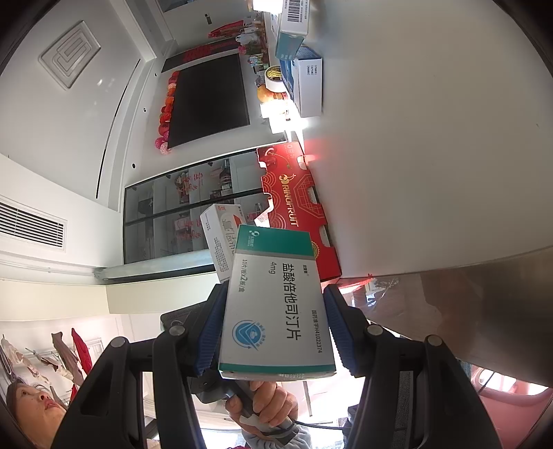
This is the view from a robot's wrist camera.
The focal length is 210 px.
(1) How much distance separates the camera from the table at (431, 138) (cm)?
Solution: About 6.8 cm.
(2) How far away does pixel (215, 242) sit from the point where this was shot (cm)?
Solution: About 16.5 cm.
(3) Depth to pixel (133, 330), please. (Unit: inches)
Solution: About 70.4 in.
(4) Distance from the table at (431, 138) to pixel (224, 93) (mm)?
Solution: About 3008 mm.
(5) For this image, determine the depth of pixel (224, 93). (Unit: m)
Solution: About 2.334 m.
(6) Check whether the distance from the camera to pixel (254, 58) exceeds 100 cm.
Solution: Yes.
